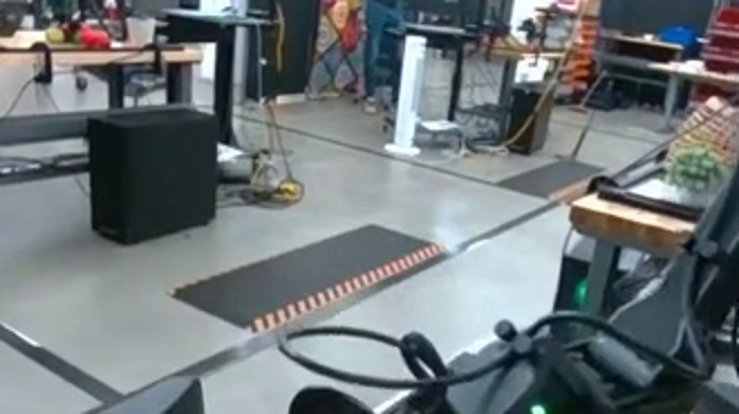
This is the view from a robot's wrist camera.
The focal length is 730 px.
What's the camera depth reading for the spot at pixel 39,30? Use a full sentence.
Measured from the camera, the spot at pixel 39,30 is 347 cm away.
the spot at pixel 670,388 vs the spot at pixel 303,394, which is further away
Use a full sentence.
Looking at the spot at pixel 670,388 and the spot at pixel 303,394, the one further back is the spot at pixel 303,394.
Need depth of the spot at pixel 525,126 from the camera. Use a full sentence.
The scene depth at the spot at pixel 525,126 is 590 cm.
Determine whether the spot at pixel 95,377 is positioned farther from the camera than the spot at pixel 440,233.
No
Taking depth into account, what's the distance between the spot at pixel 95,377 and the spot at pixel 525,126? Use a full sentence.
The straight-line distance between the spot at pixel 95,377 and the spot at pixel 525,126 is 432 cm.
